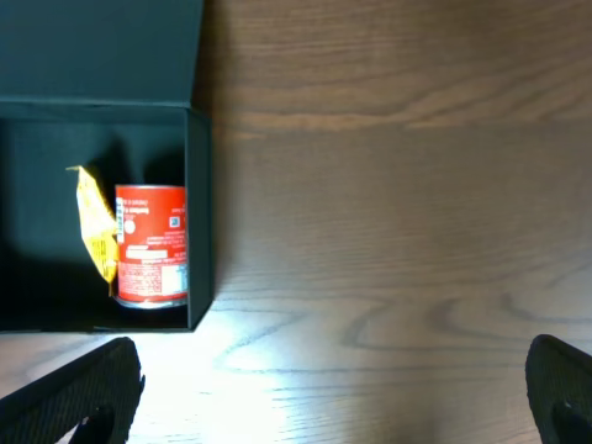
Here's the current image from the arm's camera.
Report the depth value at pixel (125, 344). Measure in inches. Around 3.7 in
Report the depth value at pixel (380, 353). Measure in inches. Around 16.5 in
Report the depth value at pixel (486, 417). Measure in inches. Around 16.8 in
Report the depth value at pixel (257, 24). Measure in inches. Around 15.2 in
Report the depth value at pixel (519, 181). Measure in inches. Around 15.8 in
